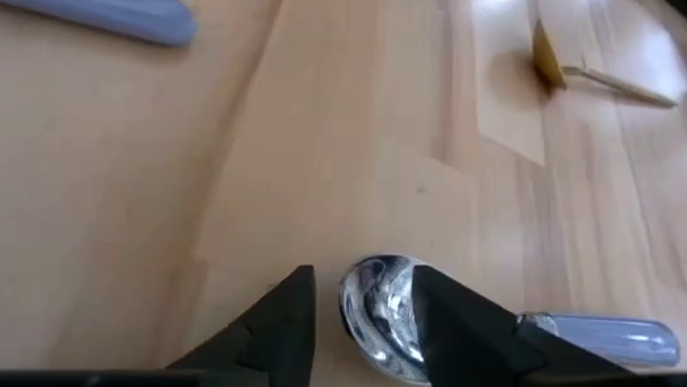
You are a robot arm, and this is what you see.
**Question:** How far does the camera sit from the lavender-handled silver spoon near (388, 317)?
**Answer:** Roughly 10.4 centimeters

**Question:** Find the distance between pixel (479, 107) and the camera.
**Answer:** Roughly 18.9 centimeters

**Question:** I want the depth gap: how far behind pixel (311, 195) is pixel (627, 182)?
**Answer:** Roughly 10.3 centimeters

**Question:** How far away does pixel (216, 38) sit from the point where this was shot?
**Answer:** Roughly 13.3 centimeters

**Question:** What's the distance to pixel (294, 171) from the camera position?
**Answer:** Roughly 12.6 centimeters

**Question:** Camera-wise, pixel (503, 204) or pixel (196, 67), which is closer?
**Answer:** Pixel (196, 67)

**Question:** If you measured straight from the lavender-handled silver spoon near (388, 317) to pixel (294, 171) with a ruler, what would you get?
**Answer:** Roughly 5.0 centimeters

